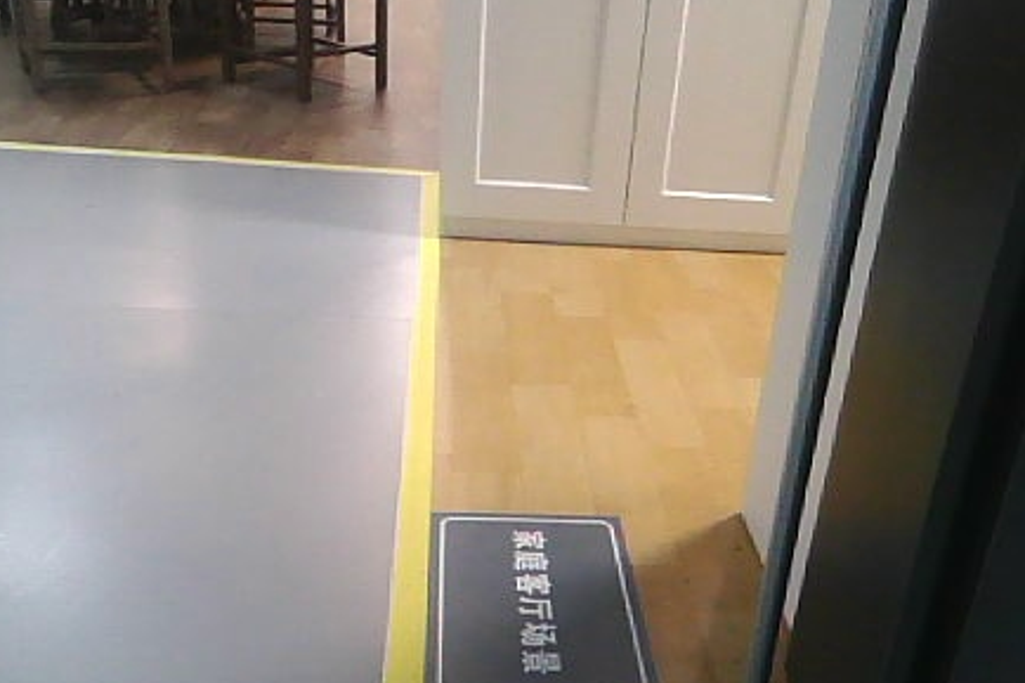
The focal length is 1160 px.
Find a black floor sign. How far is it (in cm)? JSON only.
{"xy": [537, 608], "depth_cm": 171.0}
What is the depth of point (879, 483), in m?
1.255
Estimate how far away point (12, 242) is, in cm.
290.1
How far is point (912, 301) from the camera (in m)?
1.181
